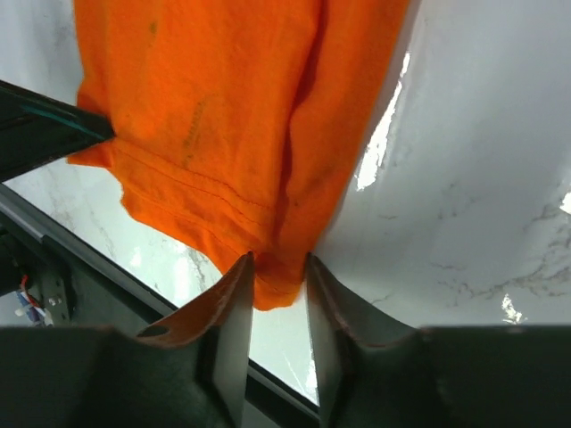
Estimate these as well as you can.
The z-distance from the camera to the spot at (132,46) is 16.3 centimeters.
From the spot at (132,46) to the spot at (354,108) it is 11.5 centimeters.
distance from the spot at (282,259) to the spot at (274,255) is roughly 0.4 centimeters
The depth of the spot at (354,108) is 11.6 centimeters.
